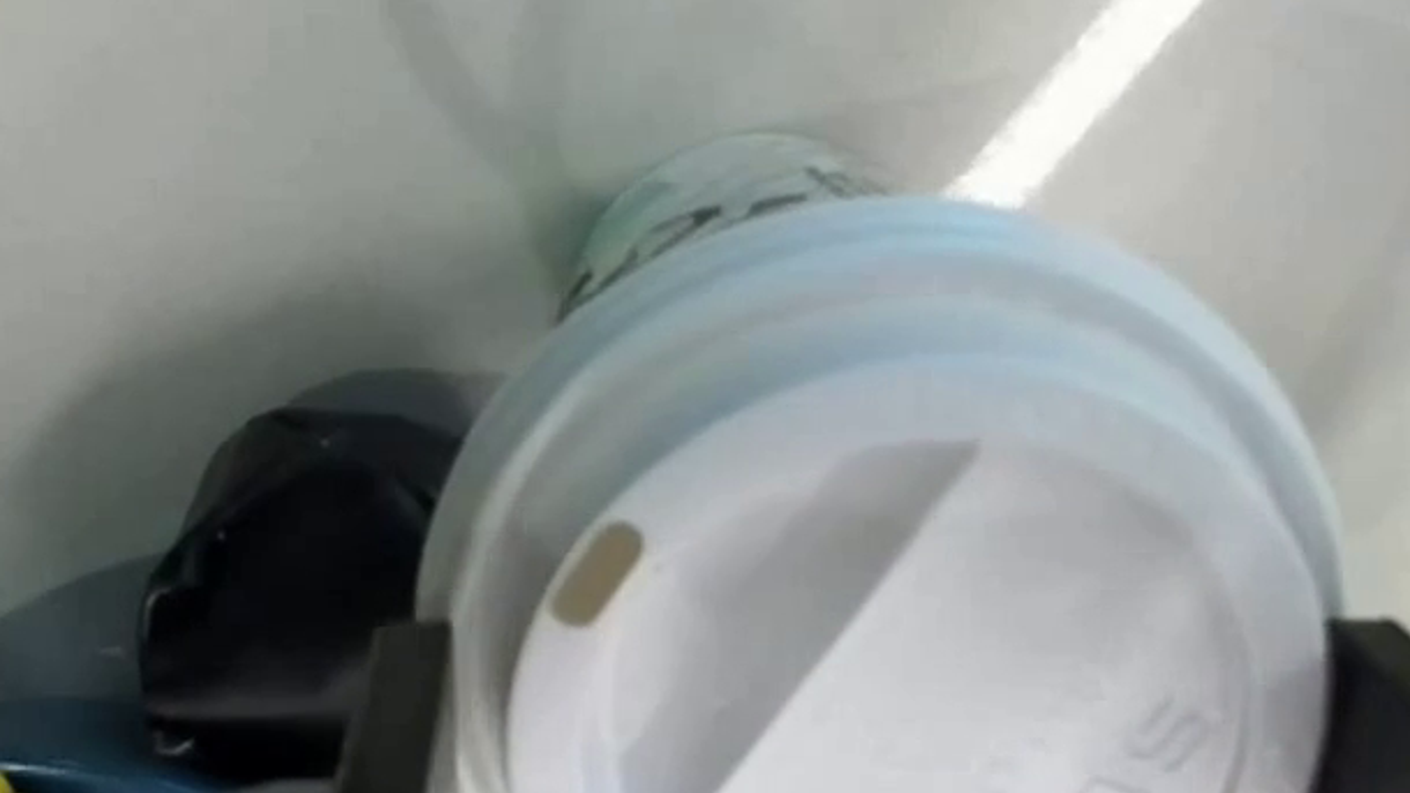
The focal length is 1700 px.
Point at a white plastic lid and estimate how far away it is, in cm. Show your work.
Position in the image: (918, 710)
Edge pixels: (504, 730), (1324, 684)
Size in pixels = √((1324 − 504)² + (730 − 684)²) = 821 px
Real size ≈ 7.4 cm
Distance = focal length × real size ÷ size in pixels = 1700 × 7.4 ÷ 821 = 15.3 cm
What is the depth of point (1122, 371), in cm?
14.4
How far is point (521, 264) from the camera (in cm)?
26.6
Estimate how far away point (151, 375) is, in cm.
27.3
